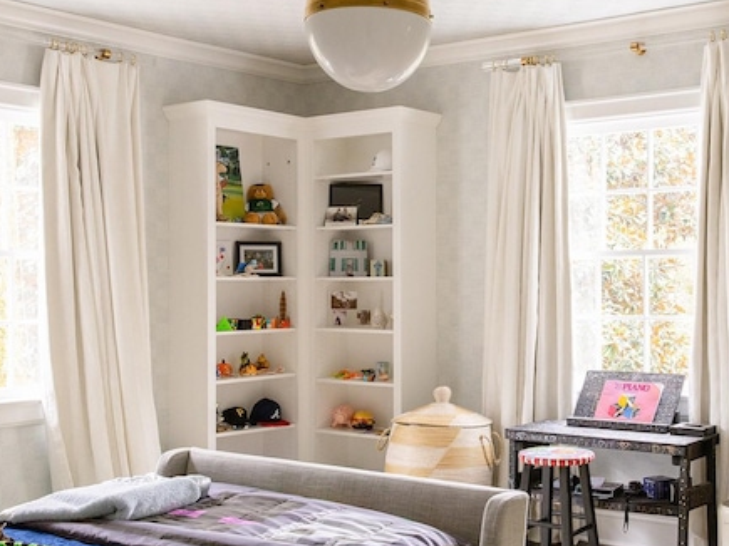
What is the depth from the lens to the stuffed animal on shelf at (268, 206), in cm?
574.6
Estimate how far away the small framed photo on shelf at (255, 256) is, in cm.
576.6
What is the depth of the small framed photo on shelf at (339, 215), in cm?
575.0
